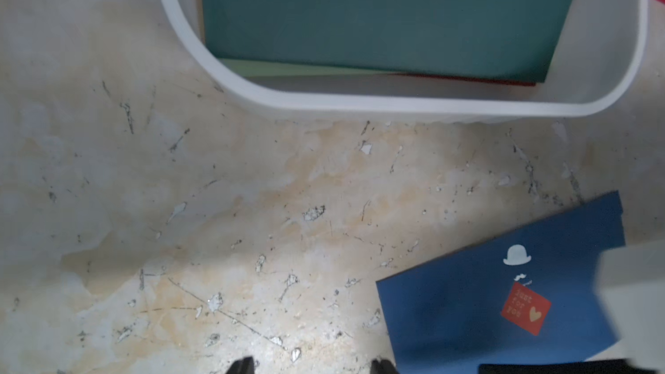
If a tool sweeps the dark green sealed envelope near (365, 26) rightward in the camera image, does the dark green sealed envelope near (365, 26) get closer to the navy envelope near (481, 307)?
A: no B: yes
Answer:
B
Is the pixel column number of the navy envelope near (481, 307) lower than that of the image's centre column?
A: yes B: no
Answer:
B
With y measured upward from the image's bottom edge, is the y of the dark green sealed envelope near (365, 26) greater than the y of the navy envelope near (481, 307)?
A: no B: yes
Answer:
B
